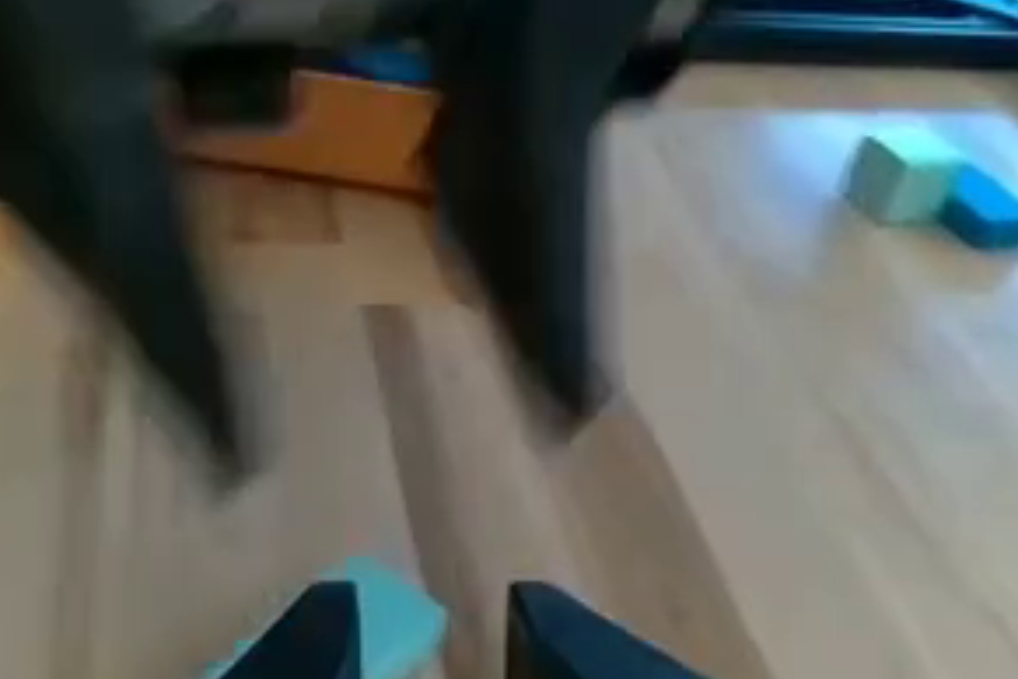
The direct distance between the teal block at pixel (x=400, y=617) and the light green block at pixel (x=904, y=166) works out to 32.9 centimetres.
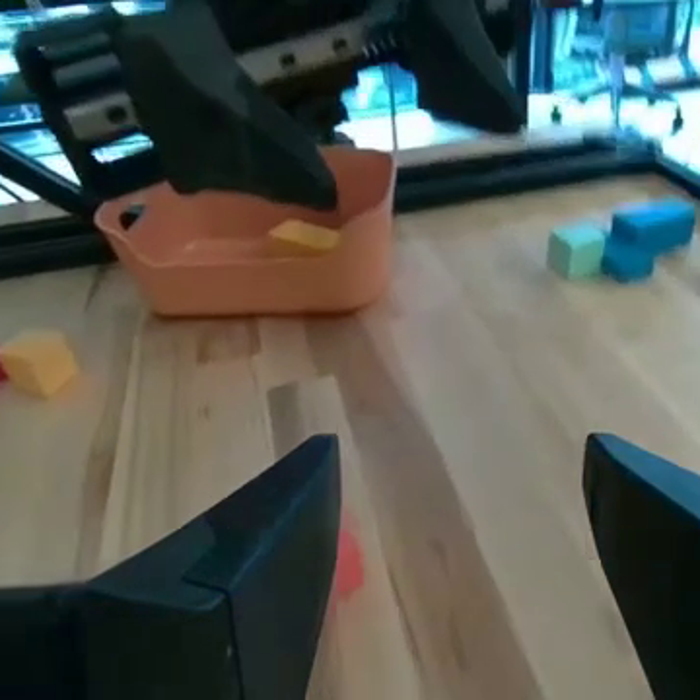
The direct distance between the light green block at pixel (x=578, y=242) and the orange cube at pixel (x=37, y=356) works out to 37.6 centimetres.
